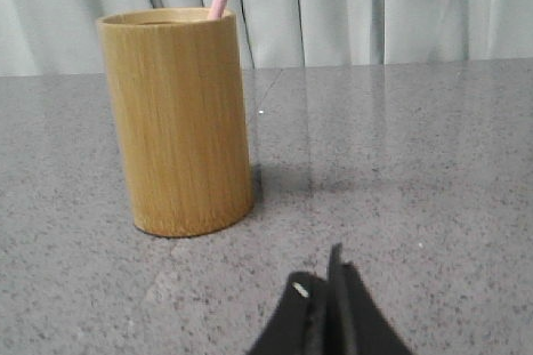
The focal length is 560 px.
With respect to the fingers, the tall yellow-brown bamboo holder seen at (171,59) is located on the left.
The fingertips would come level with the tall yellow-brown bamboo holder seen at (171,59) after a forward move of 8.3in.
